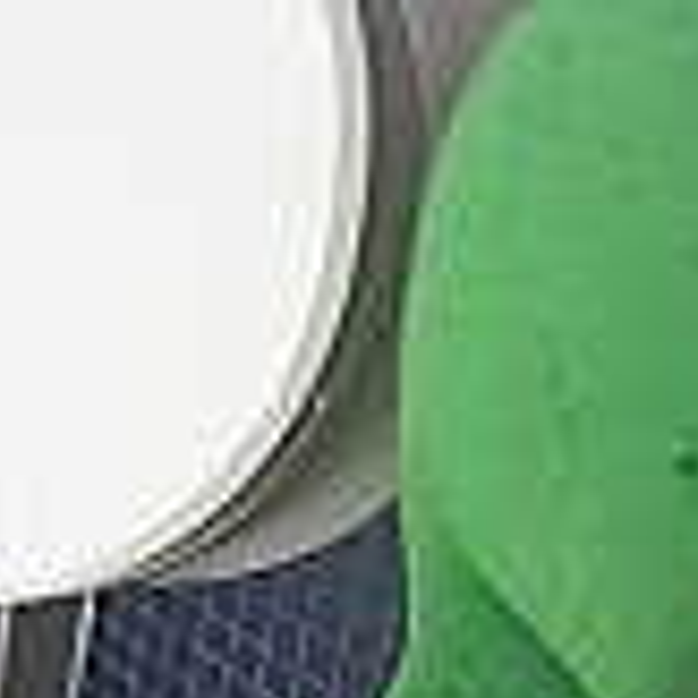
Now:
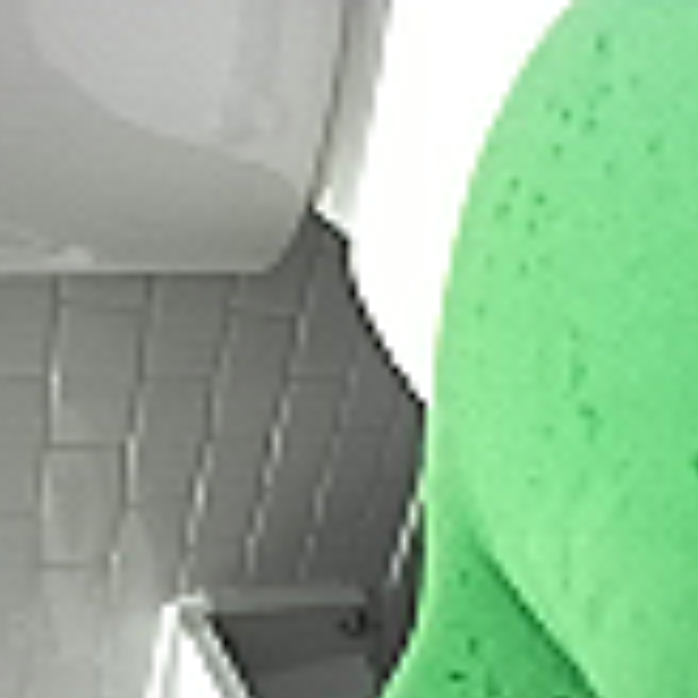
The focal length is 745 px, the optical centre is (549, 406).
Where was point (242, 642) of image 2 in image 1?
out of view
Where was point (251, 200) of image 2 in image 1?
out of view
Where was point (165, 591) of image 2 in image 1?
out of view
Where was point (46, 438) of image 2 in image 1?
out of view
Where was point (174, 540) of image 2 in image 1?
out of view
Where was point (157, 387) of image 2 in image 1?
out of view
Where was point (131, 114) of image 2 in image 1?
out of view
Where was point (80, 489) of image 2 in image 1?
out of view
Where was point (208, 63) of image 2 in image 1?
out of view
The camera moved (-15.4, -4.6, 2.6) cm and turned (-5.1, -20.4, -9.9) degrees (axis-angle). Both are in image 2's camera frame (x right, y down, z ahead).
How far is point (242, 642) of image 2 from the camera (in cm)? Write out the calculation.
Same point in image 1: out of view, so can't triangulate
Depth ≈ 101.2 cm
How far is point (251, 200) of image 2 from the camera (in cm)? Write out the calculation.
Same point in image 1: out of view, so can't triangulate
Depth ≈ 56.8 cm
